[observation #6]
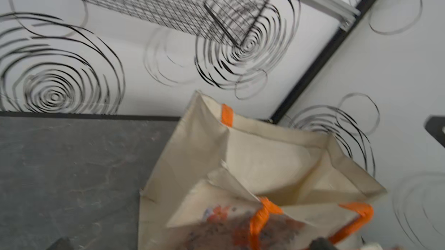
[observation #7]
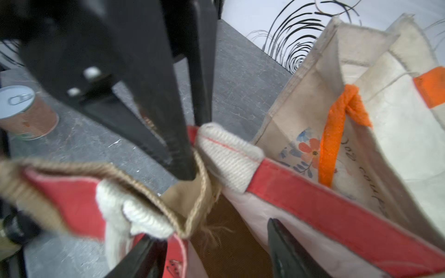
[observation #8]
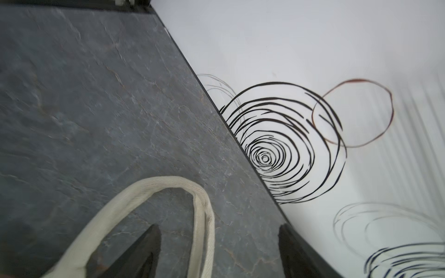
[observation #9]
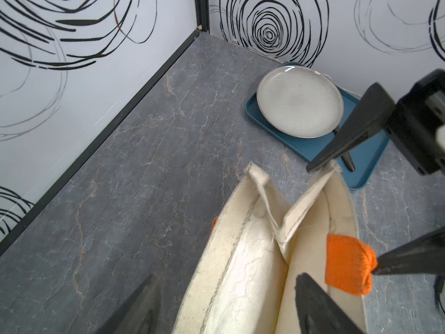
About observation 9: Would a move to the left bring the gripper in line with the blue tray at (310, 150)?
no

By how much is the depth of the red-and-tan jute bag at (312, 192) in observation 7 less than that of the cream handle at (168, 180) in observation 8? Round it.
13 centimeters

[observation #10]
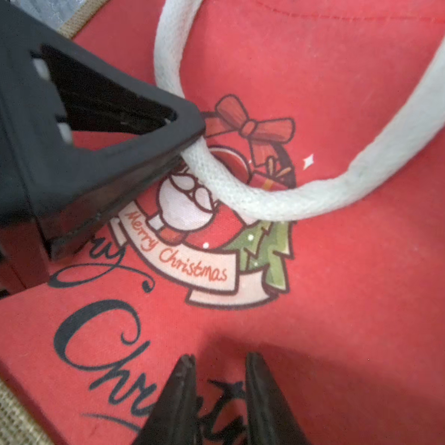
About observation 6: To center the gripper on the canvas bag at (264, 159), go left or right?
right

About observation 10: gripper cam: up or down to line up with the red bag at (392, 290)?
up

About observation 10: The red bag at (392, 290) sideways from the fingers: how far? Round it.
6 centimeters to the right

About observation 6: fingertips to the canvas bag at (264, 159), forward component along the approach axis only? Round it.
31 centimeters

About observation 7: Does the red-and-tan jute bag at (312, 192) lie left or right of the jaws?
right

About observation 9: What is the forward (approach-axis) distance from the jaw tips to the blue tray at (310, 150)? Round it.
34 centimeters

